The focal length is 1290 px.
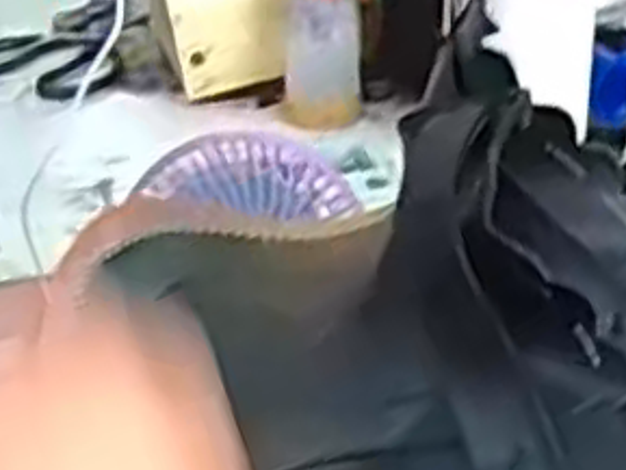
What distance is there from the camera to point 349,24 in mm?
840

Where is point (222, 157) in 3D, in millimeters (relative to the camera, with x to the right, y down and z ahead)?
(-46, -40, 653)

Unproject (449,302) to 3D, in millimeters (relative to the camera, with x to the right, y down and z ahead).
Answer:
(43, 21, 408)

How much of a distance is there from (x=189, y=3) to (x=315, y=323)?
0.474 metres

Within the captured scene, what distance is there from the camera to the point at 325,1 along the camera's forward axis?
810 millimetres

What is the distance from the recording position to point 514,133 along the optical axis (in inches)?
15.01

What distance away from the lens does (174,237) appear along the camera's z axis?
1.686 feet

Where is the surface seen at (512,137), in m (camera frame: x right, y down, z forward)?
(0.059, -0.029, 0.380)

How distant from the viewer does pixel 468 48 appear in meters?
0.426

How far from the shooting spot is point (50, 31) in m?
0.973

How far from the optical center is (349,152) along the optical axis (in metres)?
0.846

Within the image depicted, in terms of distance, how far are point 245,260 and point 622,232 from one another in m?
0.158

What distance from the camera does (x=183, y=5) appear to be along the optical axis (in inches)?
34.22

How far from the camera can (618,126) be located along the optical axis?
0.835 meters
